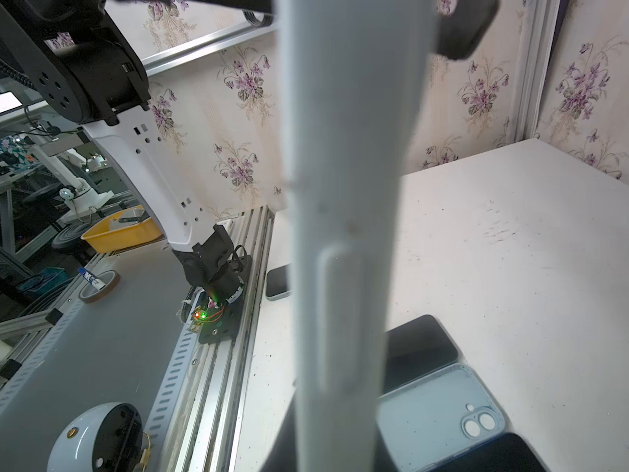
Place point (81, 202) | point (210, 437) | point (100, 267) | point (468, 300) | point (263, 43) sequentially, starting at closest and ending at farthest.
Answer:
point (210, 437) < point (468, 300) < point (263, 43) < point (100, 267) < point (81, 202)

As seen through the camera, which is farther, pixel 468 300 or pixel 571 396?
pixel 468 300

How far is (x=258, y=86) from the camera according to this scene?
0.629 meters

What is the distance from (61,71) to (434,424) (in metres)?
0.520

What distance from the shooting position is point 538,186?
520 mm

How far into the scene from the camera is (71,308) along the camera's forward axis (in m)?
0.690

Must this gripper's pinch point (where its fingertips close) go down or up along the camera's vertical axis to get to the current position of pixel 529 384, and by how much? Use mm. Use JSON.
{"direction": "down", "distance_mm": 108}

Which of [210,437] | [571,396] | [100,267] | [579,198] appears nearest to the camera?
[571,396]

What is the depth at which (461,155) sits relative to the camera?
0.738 metres

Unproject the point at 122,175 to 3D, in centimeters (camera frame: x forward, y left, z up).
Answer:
(38.2, 26.7, 7.9)

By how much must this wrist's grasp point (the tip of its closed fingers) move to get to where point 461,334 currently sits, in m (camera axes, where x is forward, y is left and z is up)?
(0.259, -0.199, -0.076)

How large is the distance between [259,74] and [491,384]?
0.686m

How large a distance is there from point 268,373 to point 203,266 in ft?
0.638

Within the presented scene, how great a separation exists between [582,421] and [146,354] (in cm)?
62.6

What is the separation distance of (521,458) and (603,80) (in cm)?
76.3

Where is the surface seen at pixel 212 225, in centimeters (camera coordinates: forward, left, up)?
(47.5, 17.8, 1.8)

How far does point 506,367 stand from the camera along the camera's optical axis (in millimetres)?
310

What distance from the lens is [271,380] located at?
0.392 meters

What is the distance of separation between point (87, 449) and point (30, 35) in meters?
0.393

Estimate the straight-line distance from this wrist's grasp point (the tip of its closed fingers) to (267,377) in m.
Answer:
0.344

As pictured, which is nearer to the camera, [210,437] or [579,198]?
[210,437]

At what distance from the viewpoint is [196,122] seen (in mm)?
668

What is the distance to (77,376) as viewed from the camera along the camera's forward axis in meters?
0.515

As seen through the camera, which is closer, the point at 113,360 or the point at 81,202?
the point at 113,360

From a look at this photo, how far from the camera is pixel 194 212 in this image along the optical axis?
1.432 feet

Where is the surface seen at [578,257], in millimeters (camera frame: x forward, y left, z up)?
(384, -401, -30)

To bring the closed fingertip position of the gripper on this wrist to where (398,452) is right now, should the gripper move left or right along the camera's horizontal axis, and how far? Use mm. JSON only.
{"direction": "right", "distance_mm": 88}
